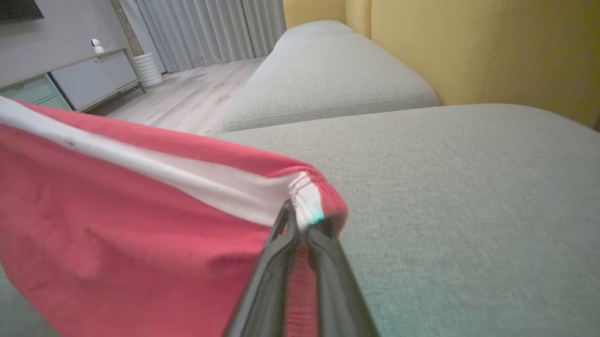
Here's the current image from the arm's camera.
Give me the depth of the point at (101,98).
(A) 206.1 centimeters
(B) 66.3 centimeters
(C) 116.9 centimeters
(A)
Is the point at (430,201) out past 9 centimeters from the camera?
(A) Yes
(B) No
(A)
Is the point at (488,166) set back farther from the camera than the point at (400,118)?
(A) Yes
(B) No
(B)
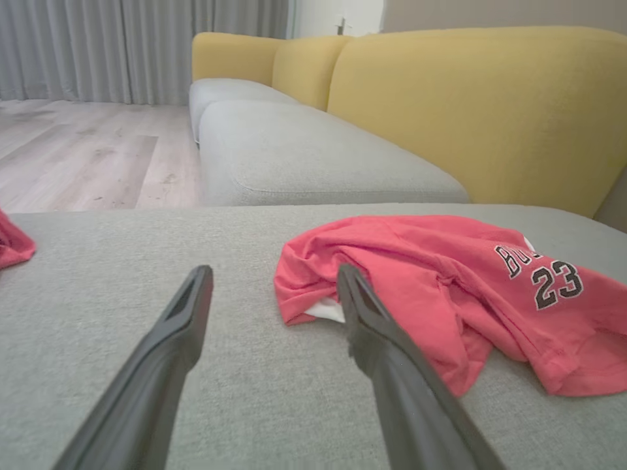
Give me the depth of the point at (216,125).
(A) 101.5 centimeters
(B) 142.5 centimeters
(A)
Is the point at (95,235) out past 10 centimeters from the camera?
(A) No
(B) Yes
(B)
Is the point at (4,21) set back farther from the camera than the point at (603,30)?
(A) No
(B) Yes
(B)
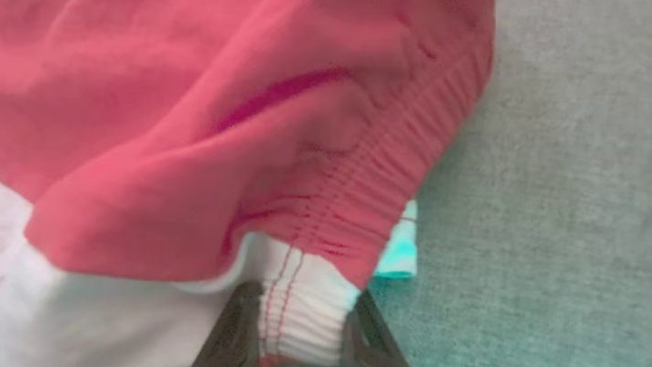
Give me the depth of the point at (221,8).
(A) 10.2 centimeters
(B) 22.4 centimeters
(A)
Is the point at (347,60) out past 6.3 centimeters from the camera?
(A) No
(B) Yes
(B)
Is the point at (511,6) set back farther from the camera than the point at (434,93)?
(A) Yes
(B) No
(A)
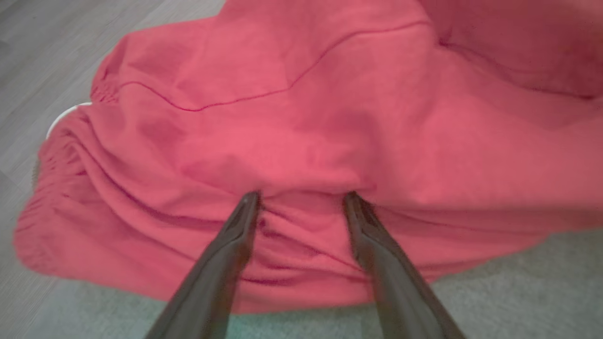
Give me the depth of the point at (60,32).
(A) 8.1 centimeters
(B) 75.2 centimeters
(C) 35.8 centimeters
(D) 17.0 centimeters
(B)
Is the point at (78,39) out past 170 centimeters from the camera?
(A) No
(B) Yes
(A)
